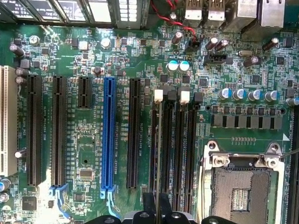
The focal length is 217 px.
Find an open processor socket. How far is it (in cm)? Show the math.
Location: (241, 191)
Opposite edges: (198, 188), (283, 191)
Apparent size = sqrt((283 - 198)^2 + (191 - 188)^2) = 85 px
Physical size ≈ 7.8 cm
Depth = focal length * physical size / apparent size = 217 * 7.8 / 85 = 19.9 cm
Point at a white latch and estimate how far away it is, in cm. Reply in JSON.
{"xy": [158, 97], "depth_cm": 16.5}
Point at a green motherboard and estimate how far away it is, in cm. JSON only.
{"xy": [84, 164], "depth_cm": 18.4}
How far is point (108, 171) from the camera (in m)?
0.178
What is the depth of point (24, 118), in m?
0.181
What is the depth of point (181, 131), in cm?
18.2
